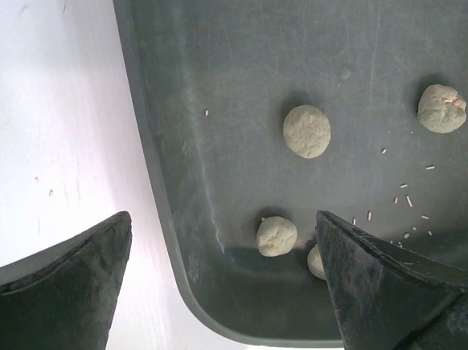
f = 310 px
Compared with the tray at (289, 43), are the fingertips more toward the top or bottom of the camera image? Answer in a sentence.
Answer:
The fingertips are closer to the bottom edge than the tray at (289, 43).
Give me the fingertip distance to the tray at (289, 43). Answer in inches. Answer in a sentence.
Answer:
The straight-line distance between the gripper tips and the tray at (289, 43) is 5.2 in.
